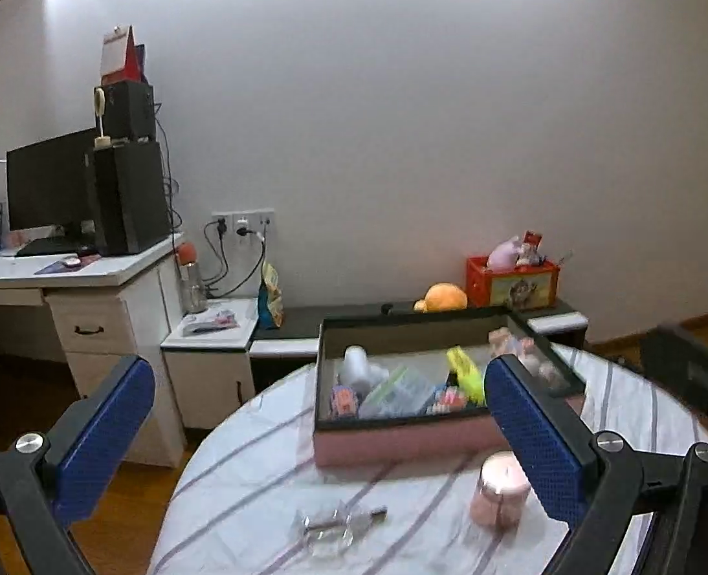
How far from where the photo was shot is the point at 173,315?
1.32 metres

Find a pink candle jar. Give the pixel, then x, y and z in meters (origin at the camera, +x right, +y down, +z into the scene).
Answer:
(502, 489), at (0.115, 0.156, 0.261)

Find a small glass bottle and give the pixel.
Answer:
(329, 525)

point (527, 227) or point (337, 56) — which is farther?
point (527, 227)

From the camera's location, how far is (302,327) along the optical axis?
138.9 centimetres

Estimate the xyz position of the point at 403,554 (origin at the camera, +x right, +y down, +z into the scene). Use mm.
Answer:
(43, 208, 258)

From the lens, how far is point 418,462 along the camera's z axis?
1.185ft

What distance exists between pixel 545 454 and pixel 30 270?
146.3cm

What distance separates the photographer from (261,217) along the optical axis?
4.765 ft

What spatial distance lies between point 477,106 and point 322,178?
66.3cm

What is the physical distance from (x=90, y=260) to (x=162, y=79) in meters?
0.76

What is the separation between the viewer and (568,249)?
1.56 m

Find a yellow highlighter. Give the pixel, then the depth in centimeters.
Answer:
[465,373], 41.8 centimeters

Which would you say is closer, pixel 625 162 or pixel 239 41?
pixel 239 41

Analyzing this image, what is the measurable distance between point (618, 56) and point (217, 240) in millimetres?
1957

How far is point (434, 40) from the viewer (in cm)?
126.8

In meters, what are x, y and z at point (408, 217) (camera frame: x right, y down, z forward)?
(0.206, -0.261, 1.484)

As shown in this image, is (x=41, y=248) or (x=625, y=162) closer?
(x=41, y=248)

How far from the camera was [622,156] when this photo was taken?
144.0cm

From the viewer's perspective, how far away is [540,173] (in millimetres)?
1452
